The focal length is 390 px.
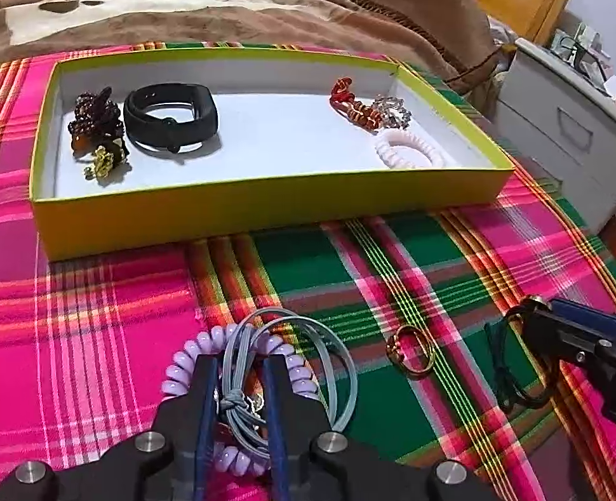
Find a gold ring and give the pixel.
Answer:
(409, 351)

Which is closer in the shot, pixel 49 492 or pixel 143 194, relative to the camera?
pixel 49 492

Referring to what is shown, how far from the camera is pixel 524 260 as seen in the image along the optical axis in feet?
0.75

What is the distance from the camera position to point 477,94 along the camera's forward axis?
2.579 feet

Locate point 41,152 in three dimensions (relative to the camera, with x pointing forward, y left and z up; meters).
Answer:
(0.141, 0.117, 0.046)

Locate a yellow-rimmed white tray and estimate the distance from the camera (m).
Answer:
(266, 201), 0.164 m

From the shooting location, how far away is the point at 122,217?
5.38 inches

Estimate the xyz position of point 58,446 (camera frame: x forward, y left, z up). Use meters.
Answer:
(0.093, 0.076, -0.062)

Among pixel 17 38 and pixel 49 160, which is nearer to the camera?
pixel 49 160

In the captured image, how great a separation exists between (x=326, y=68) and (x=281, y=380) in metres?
0.26

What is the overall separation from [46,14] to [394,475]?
0.78m

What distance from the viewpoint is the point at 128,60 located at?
22.0cm

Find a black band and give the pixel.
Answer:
[171,119]

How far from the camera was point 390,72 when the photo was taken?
0.32 m

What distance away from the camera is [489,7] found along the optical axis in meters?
1.01

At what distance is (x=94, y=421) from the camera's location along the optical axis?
102 millimetres

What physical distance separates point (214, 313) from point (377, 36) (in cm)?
78.0

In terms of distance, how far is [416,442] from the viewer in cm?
13.0

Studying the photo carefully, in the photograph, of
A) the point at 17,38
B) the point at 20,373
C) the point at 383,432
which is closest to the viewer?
the point at 20,373

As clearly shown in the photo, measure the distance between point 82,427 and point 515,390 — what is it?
180 mm

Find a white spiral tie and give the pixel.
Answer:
(409, 152)
